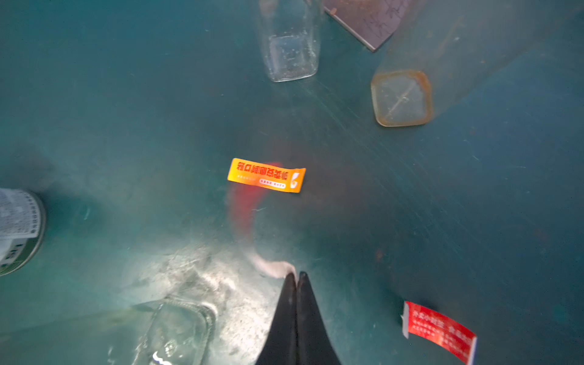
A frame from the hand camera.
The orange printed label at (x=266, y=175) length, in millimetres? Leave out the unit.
72
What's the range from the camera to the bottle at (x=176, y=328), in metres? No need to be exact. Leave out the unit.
0.18
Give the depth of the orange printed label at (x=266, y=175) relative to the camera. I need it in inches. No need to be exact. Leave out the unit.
8
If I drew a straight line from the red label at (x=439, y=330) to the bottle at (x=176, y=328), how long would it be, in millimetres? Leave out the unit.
214
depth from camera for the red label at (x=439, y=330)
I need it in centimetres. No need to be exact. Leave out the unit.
16
